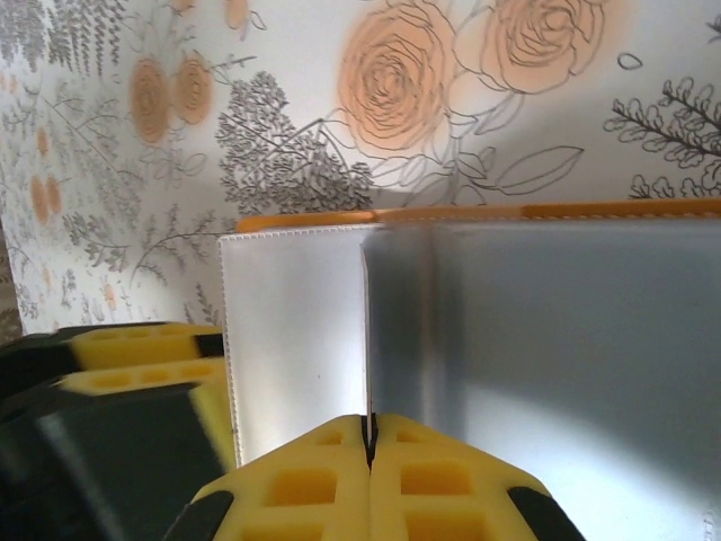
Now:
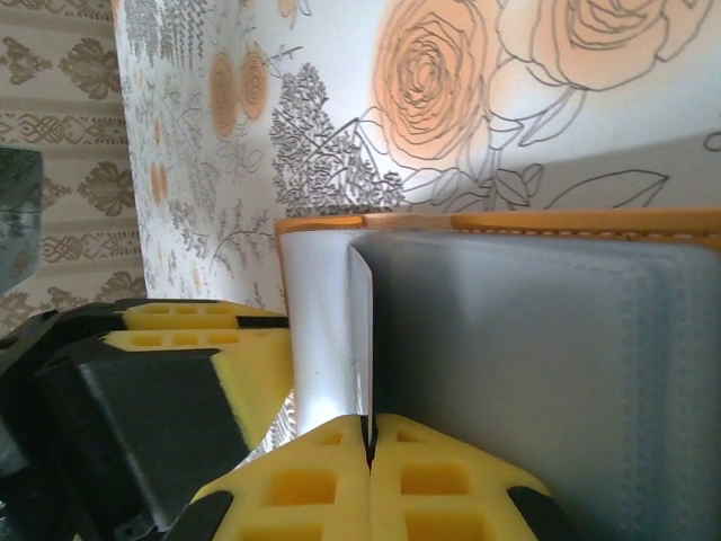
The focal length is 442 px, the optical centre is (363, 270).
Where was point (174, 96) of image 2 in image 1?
[72, 103]
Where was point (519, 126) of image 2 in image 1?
[475, 120]
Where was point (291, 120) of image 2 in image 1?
[243, 123]
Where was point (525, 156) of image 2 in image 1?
[480, 141]
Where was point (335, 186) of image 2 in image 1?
[298, 180]
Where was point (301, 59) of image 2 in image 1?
[255, 67]
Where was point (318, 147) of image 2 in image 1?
[277, 146]
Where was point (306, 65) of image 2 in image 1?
[262, 73]
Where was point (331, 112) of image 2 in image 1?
[292, 114]
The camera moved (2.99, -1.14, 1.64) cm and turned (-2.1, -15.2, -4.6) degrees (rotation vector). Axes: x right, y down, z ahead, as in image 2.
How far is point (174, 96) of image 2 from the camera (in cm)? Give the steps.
Same point in image 1: (72, 103)
Lens distortion: small
Without the rotation = (72, 103) rotated by (2.1, 15.2, 4.6) degrees = (228, 89)
Disparity in x = 228 - 174 = 54 px
Pixels from centre = 228 - 363 = -135 px
Depth = (focal length * move right - pixels from centre * move ahead) / disparity = (442 * 2.99 - (-135) * 1.64) / 54 = (1321.58 - (-221.4)) / 54 = 1542.98 / 54 = 28.6 cm
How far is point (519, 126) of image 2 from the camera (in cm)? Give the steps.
Same point in image 1: (475, 120)
Lens distortion: small
Without the rotation = (475, 120) rotated by (2.1, 15.2, 4.6) degrees = (630, 99)
Disparity in x = 630 - 519 = 111 px
Pixels from centre = 630 - 363 = 267 px
Depth = (focal length * move right - pixels from centre * move ahead) / disparity = (442 * 2.99 - 267 * 1.64) / 111 = (1321.58 - 437.88) / 111 = 883.7 / 111 = 8.0 cm
